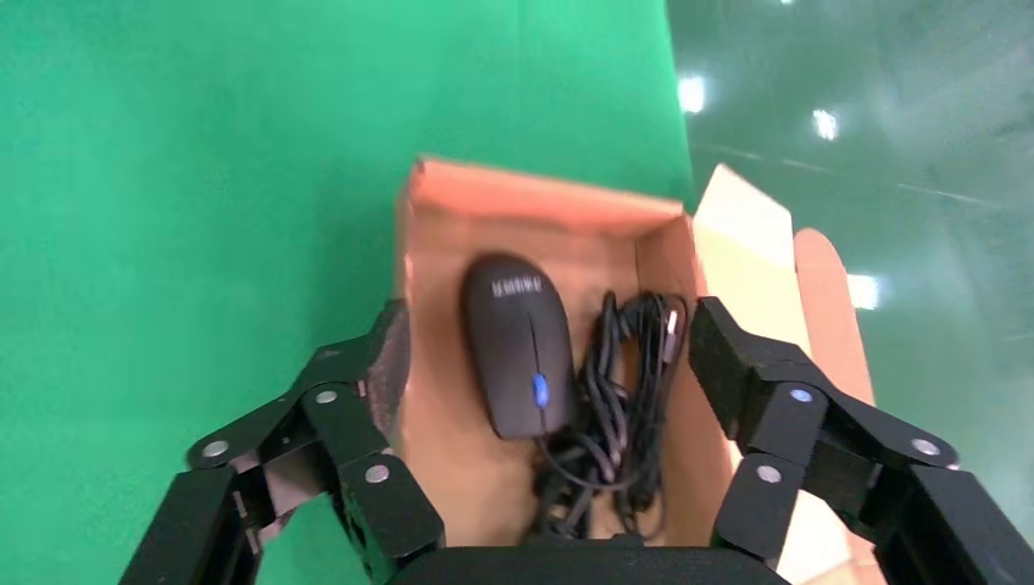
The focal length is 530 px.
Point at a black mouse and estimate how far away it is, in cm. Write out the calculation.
Position in the image: (511, 307)
Edges: (496, 252), (542, 434)
Size in pixels = sqrt((542 - 496)^2 + (434 - 252)^2) = 188 px
Actual size ≈ 10.4 cm
Depth = focal length * actual size / size in pixels = 530 * 10.4 / 188 = 29.3 cm
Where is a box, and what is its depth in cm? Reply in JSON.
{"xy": [612, 240], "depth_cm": 36.4}
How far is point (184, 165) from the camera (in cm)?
26.8
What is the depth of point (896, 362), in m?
0.488
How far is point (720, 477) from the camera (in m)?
0.298
